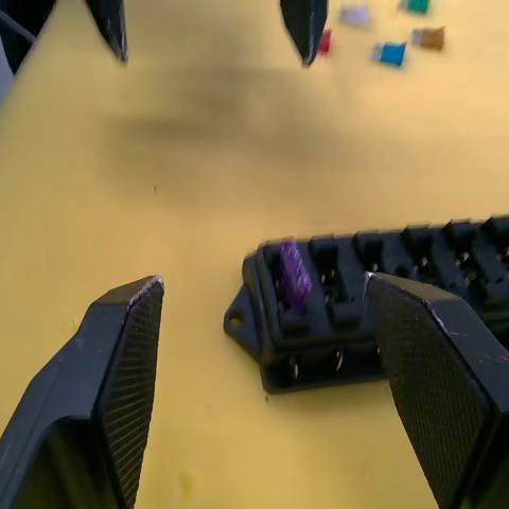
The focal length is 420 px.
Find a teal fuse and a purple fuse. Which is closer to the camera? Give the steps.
Teal fuse: pixel (390, 53), depth ≈ 25.3 cm
Purple fuse: pixel (296, 278), depth ≈ 13.5 cm
Depths: 13.5 < 25.3
Closer to the camera: purple fuse
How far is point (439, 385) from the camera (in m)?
0.071
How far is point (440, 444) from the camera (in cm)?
7.2
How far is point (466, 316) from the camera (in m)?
0.073
